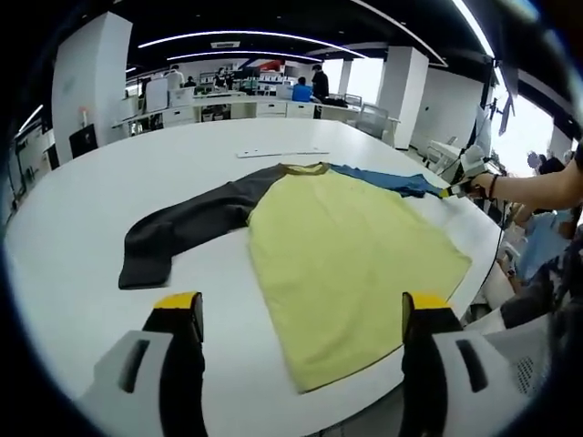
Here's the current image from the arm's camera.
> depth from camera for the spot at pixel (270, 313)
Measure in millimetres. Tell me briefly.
About 184 mm.
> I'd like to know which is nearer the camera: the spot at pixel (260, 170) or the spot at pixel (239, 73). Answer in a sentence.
Pretty sure it's the spot at pixel (260, 170).
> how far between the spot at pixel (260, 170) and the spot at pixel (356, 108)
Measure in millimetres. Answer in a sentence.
It comes to 3119 mm.
